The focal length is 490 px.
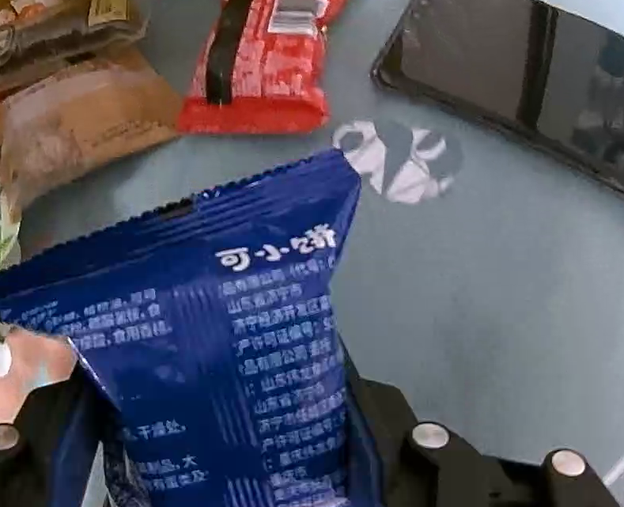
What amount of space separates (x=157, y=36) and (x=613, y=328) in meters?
0.242

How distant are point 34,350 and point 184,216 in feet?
0.471

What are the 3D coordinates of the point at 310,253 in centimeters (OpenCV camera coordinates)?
(0.0, 0.0, 8.8)

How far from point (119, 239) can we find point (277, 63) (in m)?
0.116

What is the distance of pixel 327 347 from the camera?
9.1 centimetres

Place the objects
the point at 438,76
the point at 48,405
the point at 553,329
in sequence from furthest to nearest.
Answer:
the point at 438,76 → the point at 553,329 → the point at 48,405

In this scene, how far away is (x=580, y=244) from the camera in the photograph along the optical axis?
15.8 cm

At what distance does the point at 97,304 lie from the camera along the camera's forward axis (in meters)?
0.082

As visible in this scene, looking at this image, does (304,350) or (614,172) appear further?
(614,172)

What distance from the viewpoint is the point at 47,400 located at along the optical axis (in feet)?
0.271

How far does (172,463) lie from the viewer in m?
0.087

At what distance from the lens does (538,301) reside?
15.6 centimetres

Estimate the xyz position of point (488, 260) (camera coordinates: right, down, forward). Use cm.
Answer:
(6.2, 0.3, 16.4)

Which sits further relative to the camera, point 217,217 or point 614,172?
point 614,172

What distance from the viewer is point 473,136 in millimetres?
177

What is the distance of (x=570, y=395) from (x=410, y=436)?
9.6 centimetres

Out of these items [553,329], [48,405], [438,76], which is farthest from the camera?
[438,76]

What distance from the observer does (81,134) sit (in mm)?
181

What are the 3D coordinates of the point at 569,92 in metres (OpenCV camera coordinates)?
(0.104, -0.060, 0.166)

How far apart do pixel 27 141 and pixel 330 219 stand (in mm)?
155

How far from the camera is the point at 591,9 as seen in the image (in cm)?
18.0

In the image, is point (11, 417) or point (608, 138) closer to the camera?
point (608, 138)
